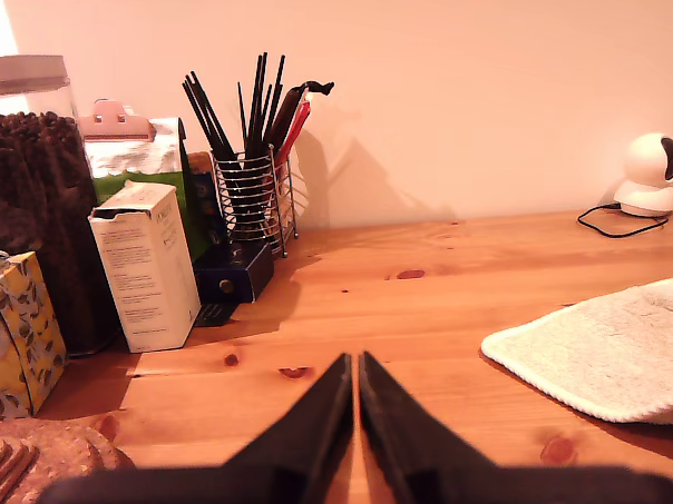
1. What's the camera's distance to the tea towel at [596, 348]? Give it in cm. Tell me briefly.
That's 42.5 centimeters.
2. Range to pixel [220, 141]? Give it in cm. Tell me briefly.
70.2 centimeters or so.
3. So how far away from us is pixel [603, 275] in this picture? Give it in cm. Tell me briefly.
It's roughly 54.7 centimeters from the lens.
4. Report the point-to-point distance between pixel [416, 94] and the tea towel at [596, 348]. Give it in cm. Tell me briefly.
Best guess: 51.1 centimeters.
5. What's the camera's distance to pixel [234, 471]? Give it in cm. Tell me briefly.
Estimated at 5.8 centimeters.
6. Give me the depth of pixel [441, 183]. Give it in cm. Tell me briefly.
The depth is 84.7 centimeters.
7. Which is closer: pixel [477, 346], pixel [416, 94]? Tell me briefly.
It's pixel [477, 346].
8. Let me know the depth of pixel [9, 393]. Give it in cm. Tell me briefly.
I'd estimate 41.8 centimeters.
